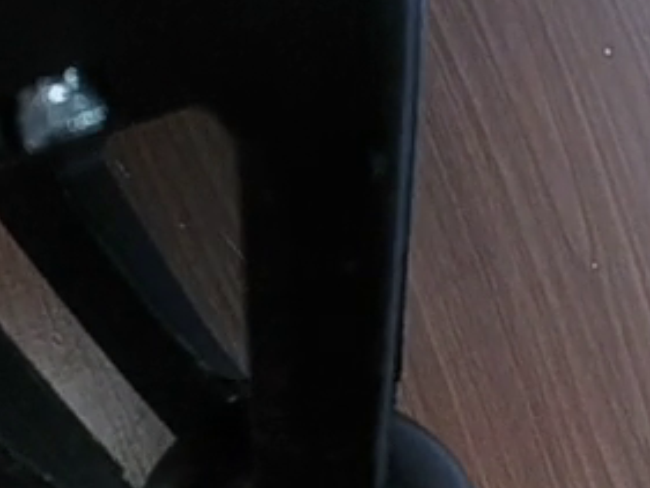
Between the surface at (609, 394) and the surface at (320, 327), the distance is 0.41 m.
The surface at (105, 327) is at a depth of 0.10 m.
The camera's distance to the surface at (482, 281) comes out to 0.39 m.
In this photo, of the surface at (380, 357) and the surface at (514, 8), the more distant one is the surface at (514, 8).
